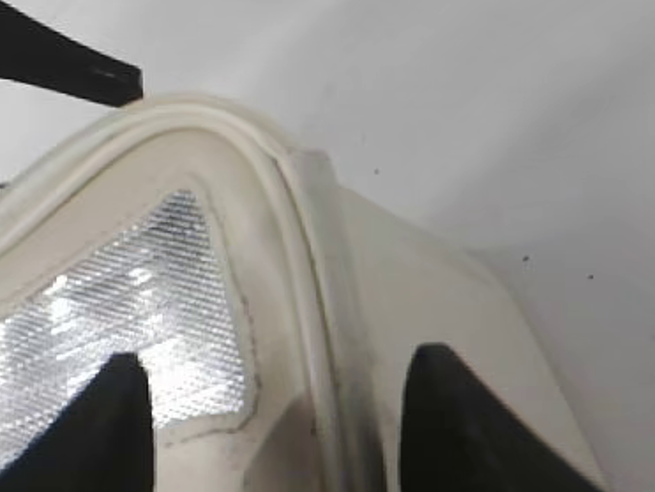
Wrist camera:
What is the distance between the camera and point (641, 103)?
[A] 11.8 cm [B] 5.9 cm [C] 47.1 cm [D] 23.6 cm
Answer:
[D]
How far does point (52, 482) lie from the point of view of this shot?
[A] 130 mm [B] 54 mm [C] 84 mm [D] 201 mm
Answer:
[C]
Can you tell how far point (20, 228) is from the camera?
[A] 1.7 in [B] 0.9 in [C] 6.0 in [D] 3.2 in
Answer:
[C]
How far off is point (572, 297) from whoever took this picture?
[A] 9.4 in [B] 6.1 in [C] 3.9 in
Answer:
[A]
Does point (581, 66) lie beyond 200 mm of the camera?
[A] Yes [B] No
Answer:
[A]
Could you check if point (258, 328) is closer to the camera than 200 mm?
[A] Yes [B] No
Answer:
[A]
